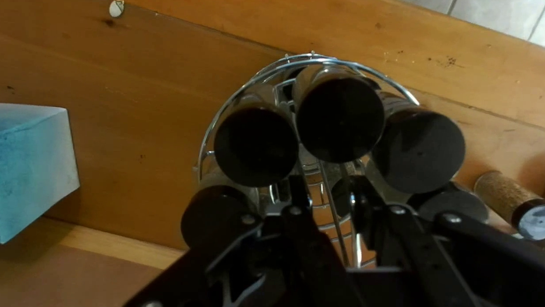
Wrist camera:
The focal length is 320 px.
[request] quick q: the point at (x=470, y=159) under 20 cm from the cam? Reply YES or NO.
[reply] NO
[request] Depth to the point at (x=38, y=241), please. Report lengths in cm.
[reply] 41.5 cm
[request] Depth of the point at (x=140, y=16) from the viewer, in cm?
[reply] 36.6 cm
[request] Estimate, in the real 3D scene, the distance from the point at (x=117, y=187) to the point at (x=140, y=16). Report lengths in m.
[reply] 0.224 m
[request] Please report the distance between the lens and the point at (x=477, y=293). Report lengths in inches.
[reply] 4.4 in
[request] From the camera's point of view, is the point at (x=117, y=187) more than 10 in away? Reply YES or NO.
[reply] YES
